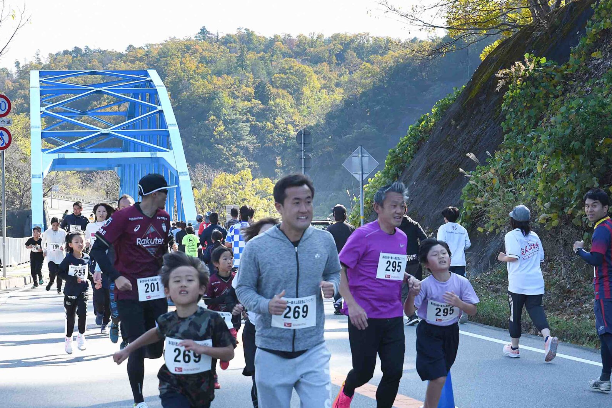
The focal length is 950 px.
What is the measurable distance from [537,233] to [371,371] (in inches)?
454

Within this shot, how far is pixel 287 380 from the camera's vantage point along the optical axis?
16.0 ft

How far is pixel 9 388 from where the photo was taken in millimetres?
8473

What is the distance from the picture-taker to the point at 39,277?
24.7 meters

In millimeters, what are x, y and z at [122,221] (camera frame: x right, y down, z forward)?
(-1446, 139, 7470)

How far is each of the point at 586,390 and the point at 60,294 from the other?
46.2 ft

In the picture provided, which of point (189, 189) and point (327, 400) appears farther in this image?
point (189, 189)

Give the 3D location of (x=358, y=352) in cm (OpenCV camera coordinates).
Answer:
(33, 94, 601)

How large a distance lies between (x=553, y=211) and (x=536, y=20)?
30.7ft

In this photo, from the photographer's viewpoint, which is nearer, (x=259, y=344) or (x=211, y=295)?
(x=259, y=344)

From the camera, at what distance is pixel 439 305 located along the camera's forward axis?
6.51 metres

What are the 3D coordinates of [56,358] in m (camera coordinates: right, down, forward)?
(-2.74, 1.70, 10.42)

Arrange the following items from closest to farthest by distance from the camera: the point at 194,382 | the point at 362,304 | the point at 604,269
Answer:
the point at 194,382 → the point at 362,304 → the point at 604,269

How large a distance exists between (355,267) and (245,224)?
993 cm

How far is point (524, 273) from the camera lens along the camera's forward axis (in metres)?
10.3

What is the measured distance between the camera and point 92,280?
11.8 meters

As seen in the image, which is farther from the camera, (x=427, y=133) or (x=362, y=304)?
(x=427, y=133)

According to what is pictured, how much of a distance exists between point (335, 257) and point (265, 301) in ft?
2.06

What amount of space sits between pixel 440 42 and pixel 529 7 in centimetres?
249

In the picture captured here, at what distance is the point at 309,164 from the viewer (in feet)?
94.2

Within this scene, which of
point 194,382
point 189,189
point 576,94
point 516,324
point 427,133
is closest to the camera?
point 194,382

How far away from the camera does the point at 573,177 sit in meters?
15.5

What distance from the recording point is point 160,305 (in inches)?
288
